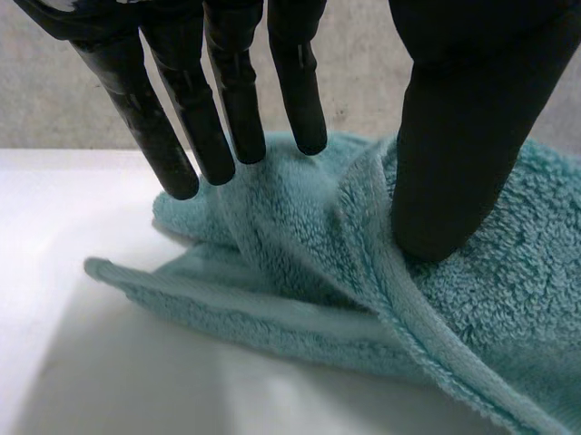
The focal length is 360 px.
<question>I want to know how far the spot at pixel <388, 116> is from the camera. In cm, please. No need to be exact. Answer in a sentence.</question>
<answer>Looking through the camera, the spot at pixel <388, 116> is about 72 centimeters away.</answer>
<question>Depth comparison between the spot at pixel <339, 64> and the spot at pixel <84, 127>: which is farther? Answer in a sentence.</question>
<answer>Between the spot at pixel <339, 64> and the spot at pixel <84, 127>, the more distant from the lens is the spot at pixel <339, 64>.</answer>
<question>Under 64 centimeters from the camera, the spot at pixel <566, 74>?</question>
<answer>No</answer>
<question>Distance of the spot at pixel <2, 253> relative to the spot at pixel <18, 206>? In cm, please. No need to be exact. Answer in a sentence.</question>
<answer>The vector from the spot at pixel <18, 206> to the spot at pixel <2, 253> has a length of 8 centimeters.</answer>
<question>Distance from camera: which is greater, the spot at pixel <361, 46> or the spot at pixel <18, 206>? Answer in a sentence.</question>
<answer>Given the spot at pixel <361, 46> and the spot at pixel <18, 206>, the farther one from the lens is the spot at pixel <361, 46>.</answer>
<question>what depth is the spot at pixel <2, 253> at
In cm, please. No need to be exact. Answer in a sentence.</question>
<answer>The distance from the camera to the spot at pixel <2, 253> is 32 centimeters.</answer>
<question>Not the pixel distance, the real one: how far is the spot at pixel <566, 74> from the spot at pixel <388, 116>? In cm, please. No need to be exact. Answer in a sentence.</question>
<answer>Taking depth into account, the spot at pixel <566, 74> and the spot at pixel <388, 116> are 46 centimeters apart.</answer>
